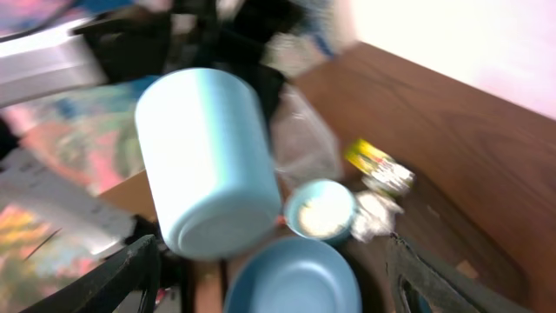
Input: Between the yellow wrapper located at (380, 166) and point (371, 143), what's the distance, in cm?
Output: 10.9 cm
Input: Point (526, 240) or the yellow wrapper located at (380, 166): which one is nearer the camera?
Output: point (526, 240)
Input: Guess how far point (160, 126) is from the lens. I need it in cm.
Output: 14.1 cm
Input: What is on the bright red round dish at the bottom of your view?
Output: The dish is blue, not red, and looks empty.
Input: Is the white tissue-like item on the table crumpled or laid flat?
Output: It's crumpled.
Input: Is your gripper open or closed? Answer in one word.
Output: Open
